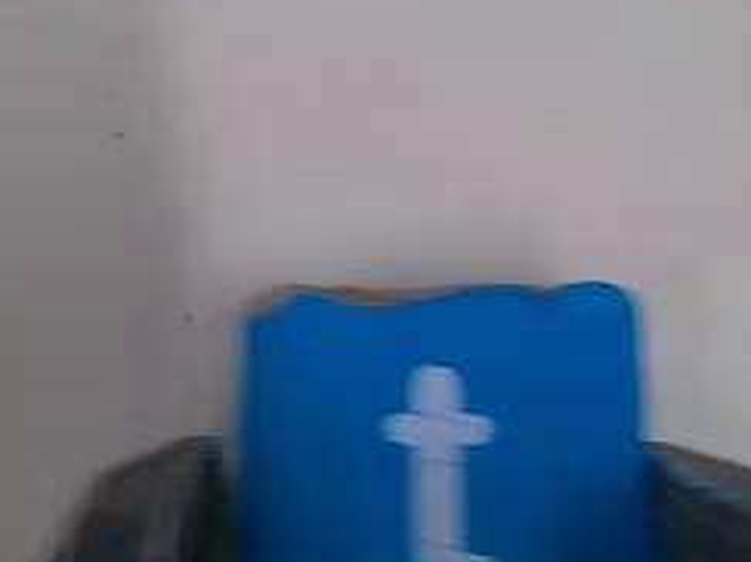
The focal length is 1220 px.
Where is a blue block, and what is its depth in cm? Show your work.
Pixel: (446, 458)
Endpoints: (242, 486), (647, 486)
Apparent size = 647 − 242 = 405 px
Physical size ≈ 3.1 cm
Depth = focal length × physical size ÷ apparent size = 1220 × 3.1 ÷ 405 = 9.3 cm
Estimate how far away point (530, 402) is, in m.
0.095
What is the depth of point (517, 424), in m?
0.094
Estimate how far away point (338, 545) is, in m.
0.093
